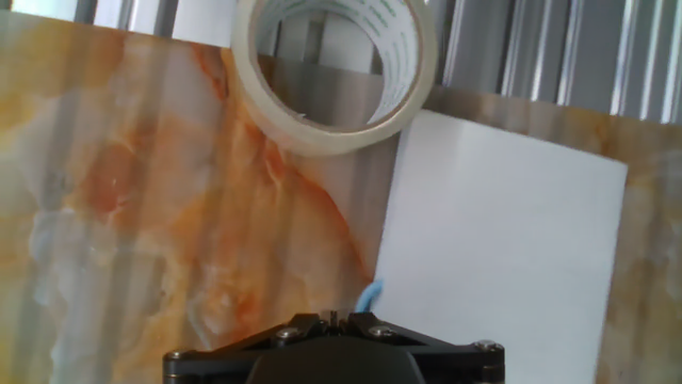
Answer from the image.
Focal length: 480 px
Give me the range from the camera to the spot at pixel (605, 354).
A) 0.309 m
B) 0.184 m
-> A)
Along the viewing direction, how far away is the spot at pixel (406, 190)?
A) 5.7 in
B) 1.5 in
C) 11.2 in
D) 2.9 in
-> C)
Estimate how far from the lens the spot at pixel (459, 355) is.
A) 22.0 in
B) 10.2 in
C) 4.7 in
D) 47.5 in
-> C)
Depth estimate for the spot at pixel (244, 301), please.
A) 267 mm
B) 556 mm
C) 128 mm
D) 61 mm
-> A)
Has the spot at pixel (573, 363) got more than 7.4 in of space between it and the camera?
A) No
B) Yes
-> B)
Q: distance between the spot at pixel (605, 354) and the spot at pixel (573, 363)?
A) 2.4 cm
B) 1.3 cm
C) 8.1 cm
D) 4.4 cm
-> A)
